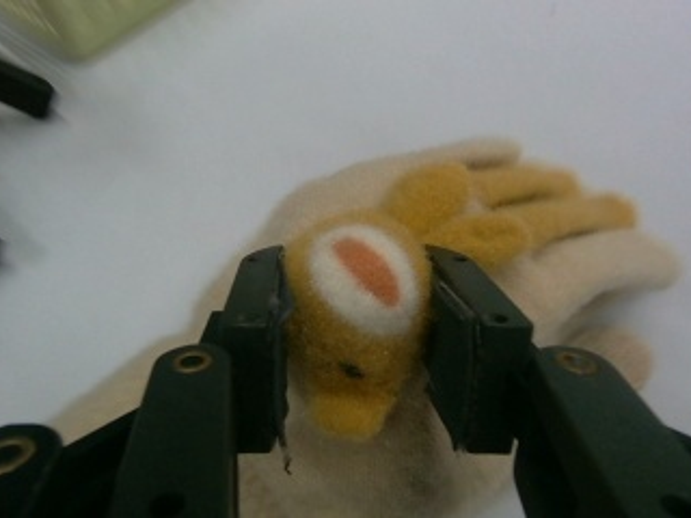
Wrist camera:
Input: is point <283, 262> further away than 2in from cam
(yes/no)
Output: yes
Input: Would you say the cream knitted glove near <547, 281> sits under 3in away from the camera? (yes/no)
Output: no
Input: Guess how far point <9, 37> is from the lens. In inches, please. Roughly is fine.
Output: 11in
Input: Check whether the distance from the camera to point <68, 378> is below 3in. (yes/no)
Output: no
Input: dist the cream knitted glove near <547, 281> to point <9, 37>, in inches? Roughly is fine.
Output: 14in
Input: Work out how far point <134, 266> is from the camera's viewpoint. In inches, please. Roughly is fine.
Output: 8in
